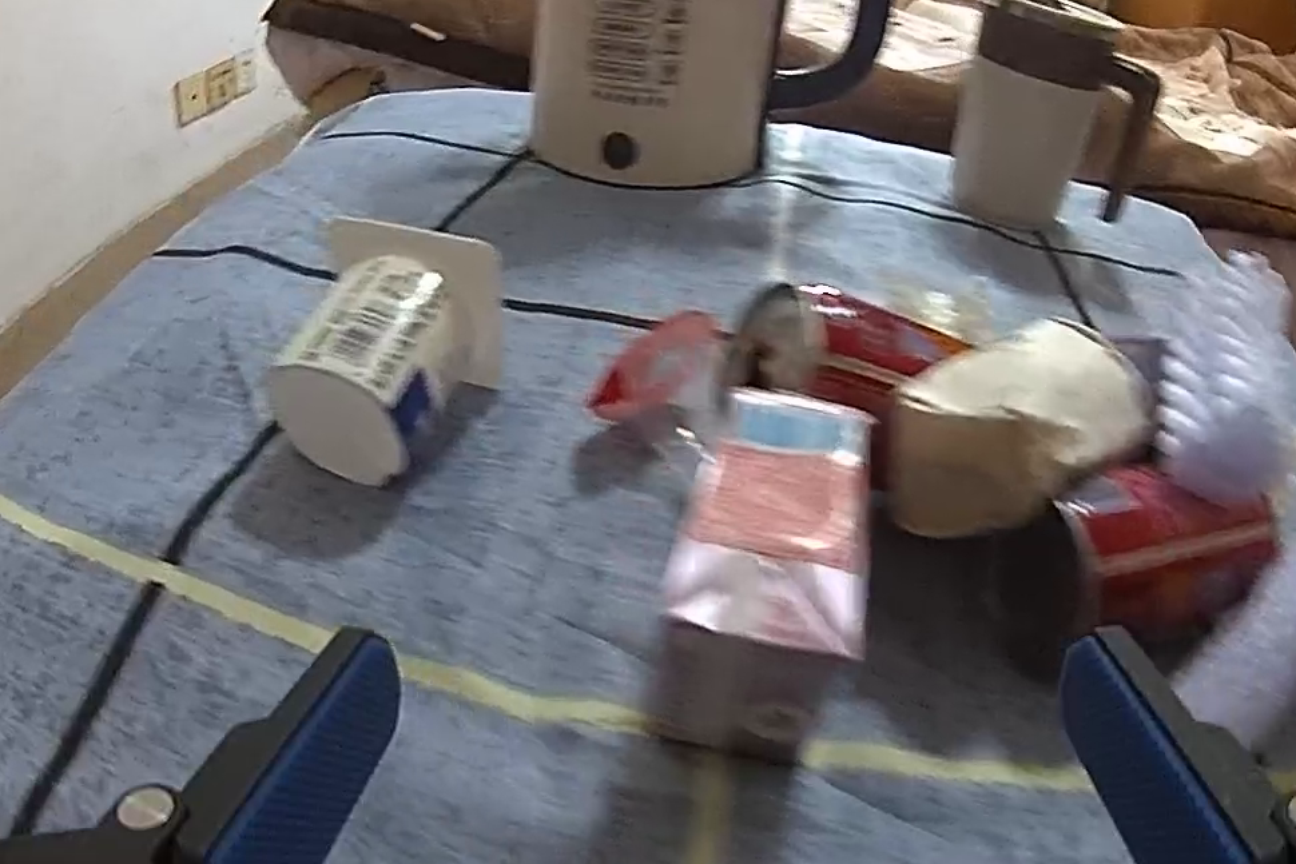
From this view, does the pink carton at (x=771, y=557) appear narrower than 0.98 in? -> No.
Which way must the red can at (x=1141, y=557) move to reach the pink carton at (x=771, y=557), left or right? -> Left.
